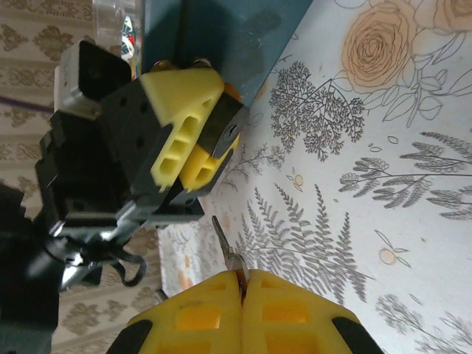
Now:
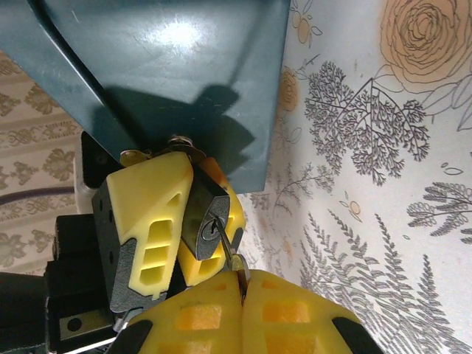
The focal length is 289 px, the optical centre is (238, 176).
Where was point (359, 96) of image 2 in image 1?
[319, 91]
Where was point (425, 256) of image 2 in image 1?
[346, 213]
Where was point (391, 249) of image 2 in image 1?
[322, 211]
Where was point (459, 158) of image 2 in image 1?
[380, 140]
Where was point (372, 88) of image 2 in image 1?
[330, 86]
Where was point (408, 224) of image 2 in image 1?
[339, 190]
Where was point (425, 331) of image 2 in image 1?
[337, 272]
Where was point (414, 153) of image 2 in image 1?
[352, 136]
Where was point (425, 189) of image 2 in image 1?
[355, 162]
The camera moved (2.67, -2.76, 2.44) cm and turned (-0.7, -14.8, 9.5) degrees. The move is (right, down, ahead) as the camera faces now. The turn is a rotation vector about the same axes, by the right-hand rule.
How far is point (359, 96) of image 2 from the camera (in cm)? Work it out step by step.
Match in image 1: (319, 91)
Lens distortion: small
With the camera's turn undone = (319, 91) rotated by (0.7, 14.8, -9.5) degrees = (390, 57)
Shift in y = 57 - 96 = -39 px
Pixels from centre = 57 - 176 = -119 px
Depth = (focal length · move down - pixels from centre · move ahead) / shift = (289 · (-2.76) - (-119) · 2.44) / (-39) = (-797.64 - (-290.36)) / (-39) = -507.28 / (-39) = 13.0 cm
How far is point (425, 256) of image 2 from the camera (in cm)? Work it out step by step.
Match in image 1: (346, 213)
Lens distortion: small
With the camera's turn undone = (346, 213) rotated by (0.7, 14.8, -9.5) degrees = (447, 187)
Shift in y = 187 - 256 = -69 px
Pixels from centre = 187 - 176 = 11 px
Depth = (focal length · move down - pixels from centre · move ahead) / shift = (289 · (-2.76) - 11 · 2.44) / (-69) = (-797.64 - 26.84) / (-69) = -824.48 / (-69) = 11.9 cm
